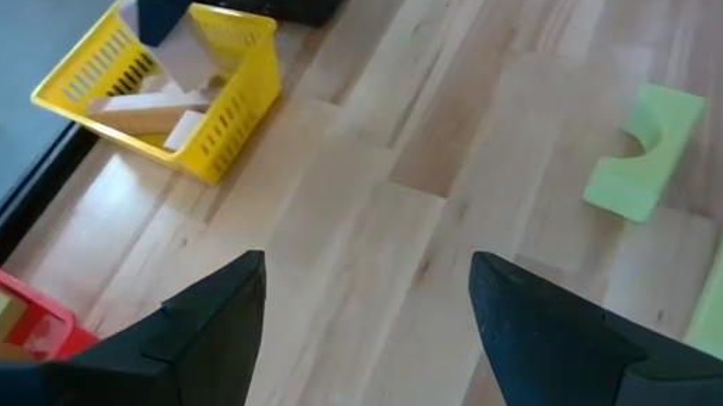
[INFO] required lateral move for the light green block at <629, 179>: Right
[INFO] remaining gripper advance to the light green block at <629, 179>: 10.3 cm
